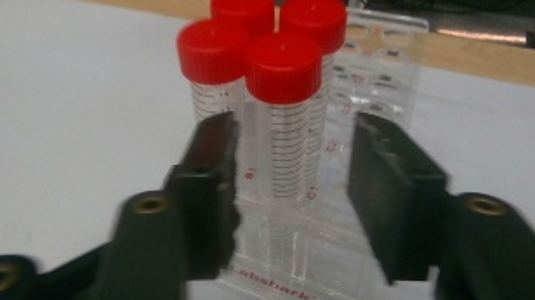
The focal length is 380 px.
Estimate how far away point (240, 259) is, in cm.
15.9
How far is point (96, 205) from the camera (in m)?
0.219
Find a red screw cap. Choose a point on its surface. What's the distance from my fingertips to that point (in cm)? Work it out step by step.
Where the fingertips would meet: pixel (286, 146), depth ~ 11.2 cm
Red screw cap: pixel (311, 13), depth ~ 11.4 cm
Forward = object depth - fingertip depth = 11.4 - 11.2 = 0.2 cm
Right of the fingertips ~ 0.8 cm
Down from the fingertips ~ -4.0 cm
Straight-line distance = sqrt(forward**2 + right**2 + down**2) = sqrt(0.2**2 + 0.8**2 + (-4.0)**2) = 4.1 cm
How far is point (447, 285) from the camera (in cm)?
6.9
